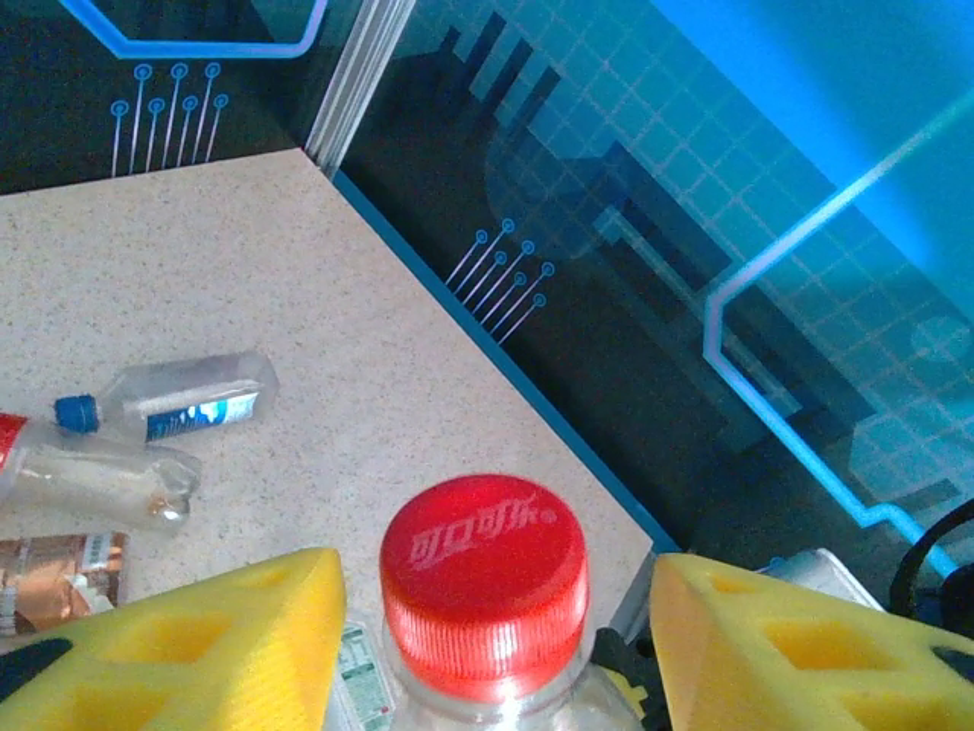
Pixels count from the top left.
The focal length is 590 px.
### Two boxes are each made to snugly fit one item, the red cap at (481, 562) or the blue-capped bottle at (154, 402). Which box is made for the red cap at (481, 562), the smaller box or the bigger box? Format: JSON
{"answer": "the smaller box"}

### Suppose the blue-capped bottle at (154, 402) is pushed on its right side, camera view. Does it slide toward the red cap at (481, 562)? Format: JSON
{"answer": "no"}

### Is the horizontal gap from the blue-capped bottle at (154, 402) to the left edge bigger than half the image width? Format: JSON
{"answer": "no"}

